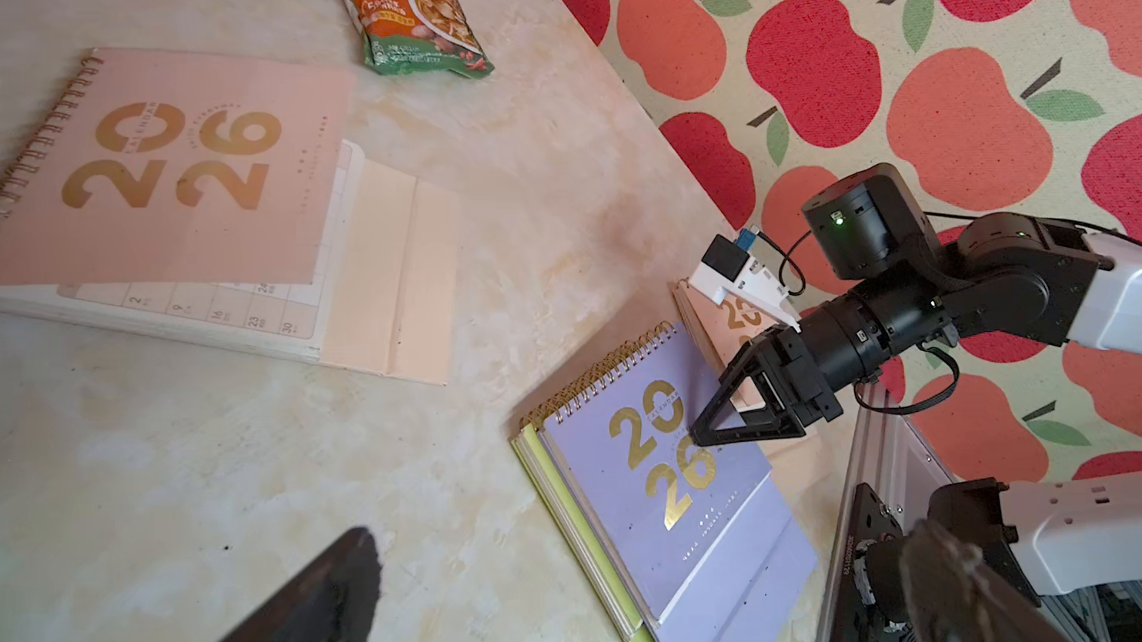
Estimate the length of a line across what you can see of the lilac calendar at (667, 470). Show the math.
True size ≈ 13.3 cm
Edges: (611, 379), (713, 546)
Apparent size = sqrt((713 - 611)^2 + (546 - 379)^2) = 196 px
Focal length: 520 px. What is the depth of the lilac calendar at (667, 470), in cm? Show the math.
Depth = focal length * true size / apparent size = 520 * 13.3 / 196 = 35.3 cm
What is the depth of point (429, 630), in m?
0.262
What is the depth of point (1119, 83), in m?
0.523
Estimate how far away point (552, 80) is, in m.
0.591
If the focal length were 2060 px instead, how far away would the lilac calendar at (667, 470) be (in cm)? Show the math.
Depth = focal length * true size / apparent size = 2060 * 13.3 / 196 = 139.8 cm
